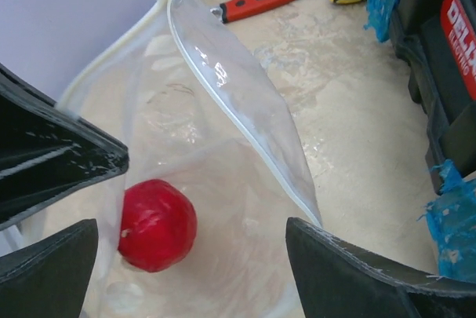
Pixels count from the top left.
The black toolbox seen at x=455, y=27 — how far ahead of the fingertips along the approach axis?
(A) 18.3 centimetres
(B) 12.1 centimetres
(B) 12.1 centimetres
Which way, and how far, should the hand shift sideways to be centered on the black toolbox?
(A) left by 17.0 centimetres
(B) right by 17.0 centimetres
(B) right by 17.0 centimetres
